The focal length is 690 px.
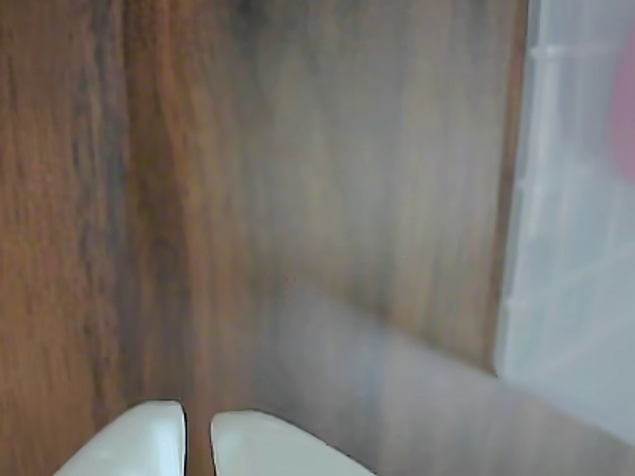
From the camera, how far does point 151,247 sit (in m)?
0.125

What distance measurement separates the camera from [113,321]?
0.411ft

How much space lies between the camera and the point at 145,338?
0.427ft

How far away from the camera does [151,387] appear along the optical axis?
0.134m

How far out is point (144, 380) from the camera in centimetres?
13.3

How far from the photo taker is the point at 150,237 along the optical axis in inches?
4.89

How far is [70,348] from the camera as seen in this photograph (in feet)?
0.399

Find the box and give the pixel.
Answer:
(528, 244)

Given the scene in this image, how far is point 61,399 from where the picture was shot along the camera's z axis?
0.123m
